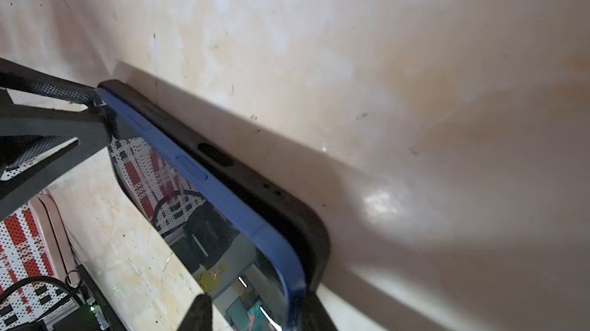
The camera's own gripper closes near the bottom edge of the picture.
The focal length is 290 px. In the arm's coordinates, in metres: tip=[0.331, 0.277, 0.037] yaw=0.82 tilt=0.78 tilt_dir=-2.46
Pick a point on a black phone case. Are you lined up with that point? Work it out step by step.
Black phone case: pixel (313, 241)
Going straight down, the gripper lands at: (264, 303)
Error right in the image ≈ 0.012 m
Error up in the image ≈ 0.026 m
Image right, in the arm's axes = (cos(yaw), sin(yaw)) = (cos(0.82), sin(0.82)) = (0.682, 0.731)
Image up, in the arm's axes = (-sin(yaw), cos(yaw)) = (-0.731, 0.682)
Move = error right × image right + error up × image up = 0.012 × (0.682, 0.731) + 0.026 × (-0.731, 0.682) = (-0.011, 0.027) m
Goal = tip + move = (0.331, 0.277) + (-0.011, 0.027) = (0.320, 0.304) m
Distance to move = √((-0.011)² + 0.027²) = 0.029 m
Lined up (within 0.02 m)? 0.029 ≥ 0.02, so no
